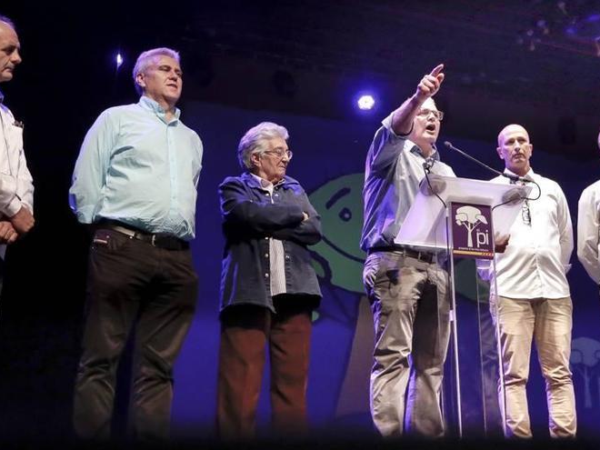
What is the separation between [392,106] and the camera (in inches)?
212

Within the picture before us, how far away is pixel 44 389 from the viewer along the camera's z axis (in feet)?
12.3

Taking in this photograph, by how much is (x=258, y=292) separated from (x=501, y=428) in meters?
1.01

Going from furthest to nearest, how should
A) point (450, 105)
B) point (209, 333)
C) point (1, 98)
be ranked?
1. point (450, 105)
2. point (209, 333)
3. point (1, 98)

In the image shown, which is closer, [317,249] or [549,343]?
[549,343]

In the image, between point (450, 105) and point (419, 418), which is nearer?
point (419, 418)

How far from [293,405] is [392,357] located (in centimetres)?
43

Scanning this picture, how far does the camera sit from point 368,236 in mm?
3147

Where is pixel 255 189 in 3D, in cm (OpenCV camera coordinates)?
(-19, -15, 311)

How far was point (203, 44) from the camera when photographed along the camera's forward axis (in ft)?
16.5

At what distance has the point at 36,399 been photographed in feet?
12.2

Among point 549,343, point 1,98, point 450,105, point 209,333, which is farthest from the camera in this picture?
point 450,105

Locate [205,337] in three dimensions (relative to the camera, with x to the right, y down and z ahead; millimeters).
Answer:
(-589, 700, 4649)

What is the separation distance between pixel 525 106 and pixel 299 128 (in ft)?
6.23

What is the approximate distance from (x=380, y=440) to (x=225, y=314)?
1.38 meters

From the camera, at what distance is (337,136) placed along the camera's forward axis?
208 inches

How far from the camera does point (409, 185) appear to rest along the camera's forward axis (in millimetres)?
3167

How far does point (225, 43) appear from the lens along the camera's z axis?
5.07 meters

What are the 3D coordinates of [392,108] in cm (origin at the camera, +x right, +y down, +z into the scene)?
(67, -84, 540)

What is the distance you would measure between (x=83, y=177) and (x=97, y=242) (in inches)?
10.2

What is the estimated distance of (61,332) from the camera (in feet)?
12.5

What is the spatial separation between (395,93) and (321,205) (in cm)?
102

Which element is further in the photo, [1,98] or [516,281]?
[516,281]
